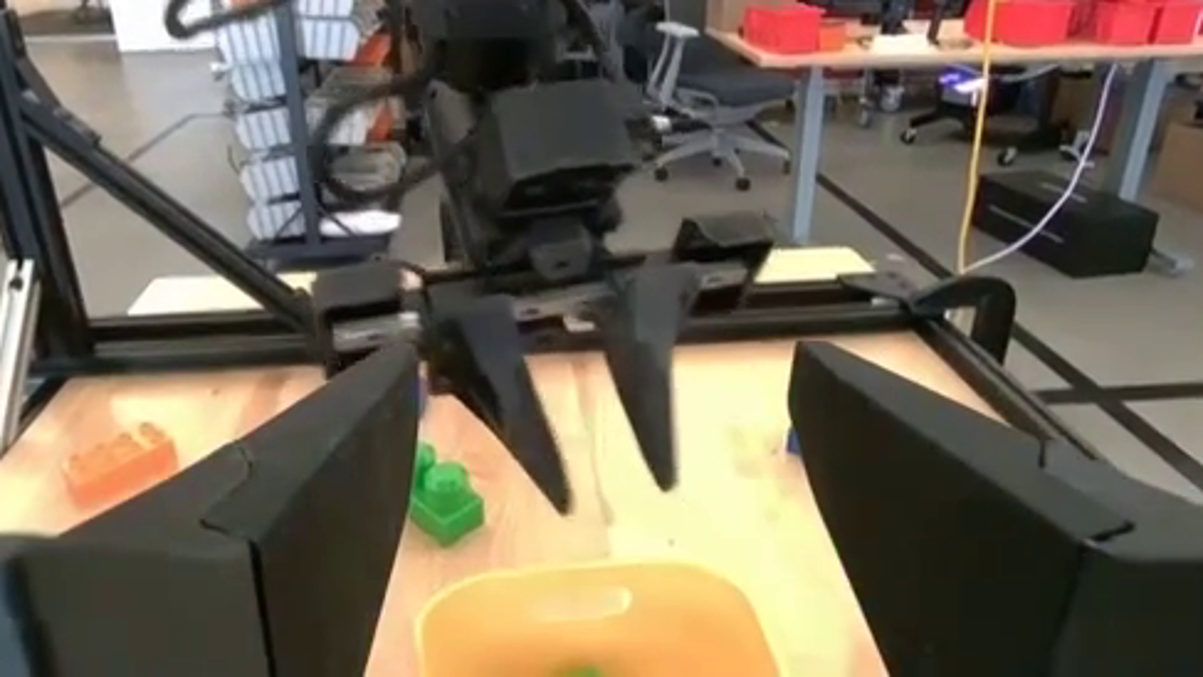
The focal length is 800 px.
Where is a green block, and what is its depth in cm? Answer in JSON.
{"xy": [443, 507], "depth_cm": 46.7}
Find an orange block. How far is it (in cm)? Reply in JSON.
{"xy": [109, 470], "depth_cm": 51.2}
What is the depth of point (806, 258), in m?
0.81
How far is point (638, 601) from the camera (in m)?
0.35
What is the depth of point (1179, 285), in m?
2.54
